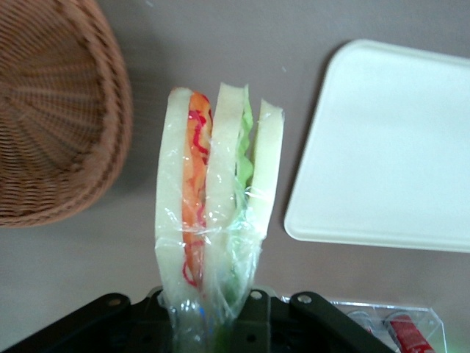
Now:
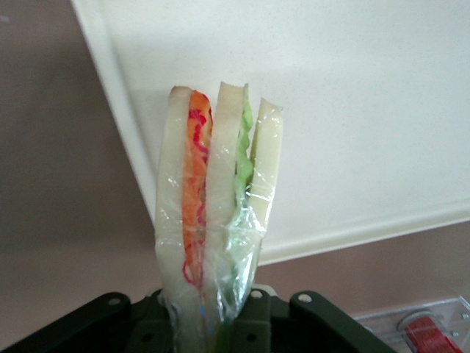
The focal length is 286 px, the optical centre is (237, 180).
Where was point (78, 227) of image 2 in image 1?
hidden
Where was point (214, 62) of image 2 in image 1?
[366, 119]
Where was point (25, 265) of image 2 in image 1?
hidden
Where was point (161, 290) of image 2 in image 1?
on the gripper
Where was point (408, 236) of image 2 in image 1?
[417, 253]
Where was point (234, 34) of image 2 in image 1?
[382, 109]
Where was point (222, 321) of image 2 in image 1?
moved
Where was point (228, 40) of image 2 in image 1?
[377, 111]
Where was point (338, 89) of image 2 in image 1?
[417, 152]
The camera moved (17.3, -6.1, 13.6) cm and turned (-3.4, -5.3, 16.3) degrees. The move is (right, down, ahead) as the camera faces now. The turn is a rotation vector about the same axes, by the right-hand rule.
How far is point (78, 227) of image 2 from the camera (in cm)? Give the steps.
Match in image 1: hidden, so can't triangulate
Estimated depth ≈ 23.7 cm
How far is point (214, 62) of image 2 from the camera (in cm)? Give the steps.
Match in image 1: (366, 119)
Lens distortion: small
Corrected for the turn = (366, 119) rotated by (3.4, 5.3, -16.3) degrees = (375, 58)
Parallax in x = 375 − 214 = 161 px
Pixels from centre = 375 − 237 = 138 px
Depth = (focal length × move right − pixels from centre × move ahead) ÷ parallax = (286 × 17.3 − 138 × 13.6) ÷ 161 = (4947.8 − 1876.8) ÷ 161 = 3071 ÷ 161 = 19.1 cm
